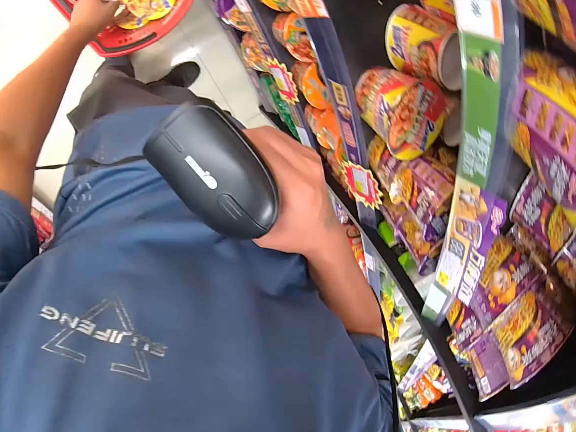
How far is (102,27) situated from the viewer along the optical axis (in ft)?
1.068

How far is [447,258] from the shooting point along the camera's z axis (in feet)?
1.348

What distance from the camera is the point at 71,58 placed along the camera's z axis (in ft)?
0.950

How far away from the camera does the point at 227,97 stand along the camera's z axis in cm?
117.2

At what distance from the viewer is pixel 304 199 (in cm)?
22.8

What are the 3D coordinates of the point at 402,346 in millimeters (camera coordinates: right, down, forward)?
(530, 537, 1180)

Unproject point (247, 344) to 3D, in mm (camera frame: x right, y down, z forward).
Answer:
(-23, 83, 185)

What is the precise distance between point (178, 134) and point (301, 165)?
0.093 metres

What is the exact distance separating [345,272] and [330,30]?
1.137ft

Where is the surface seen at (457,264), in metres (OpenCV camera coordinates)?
(0.255, 0.065, 0.398)

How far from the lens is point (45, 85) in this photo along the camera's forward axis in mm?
240

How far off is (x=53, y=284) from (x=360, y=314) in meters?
0.328

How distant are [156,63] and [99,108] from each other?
0.693m

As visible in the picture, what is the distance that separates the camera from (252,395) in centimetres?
15.7

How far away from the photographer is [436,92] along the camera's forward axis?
427 mm

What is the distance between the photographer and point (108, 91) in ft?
1.309
